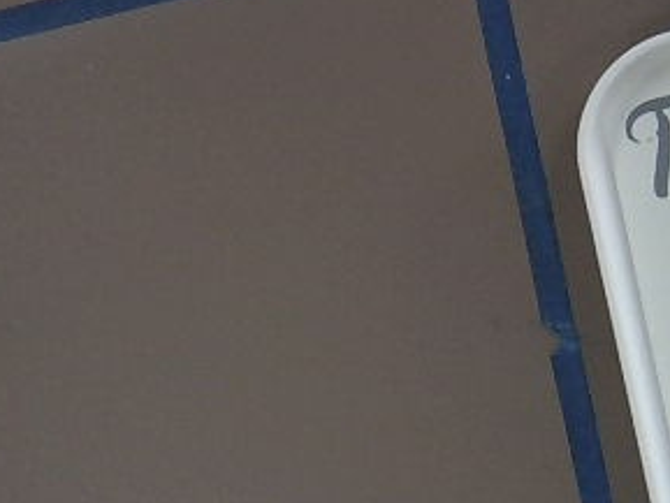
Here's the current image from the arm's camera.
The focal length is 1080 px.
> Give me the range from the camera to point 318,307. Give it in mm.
Maybe 352 millimetres.
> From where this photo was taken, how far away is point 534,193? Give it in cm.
Around 34.0 centimetres.
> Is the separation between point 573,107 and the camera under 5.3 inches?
no
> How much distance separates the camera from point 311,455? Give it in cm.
Roughly 35.5 centimetres from the viewpoint.
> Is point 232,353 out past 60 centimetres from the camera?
no
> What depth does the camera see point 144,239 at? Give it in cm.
35.9 centimetres, roughly.
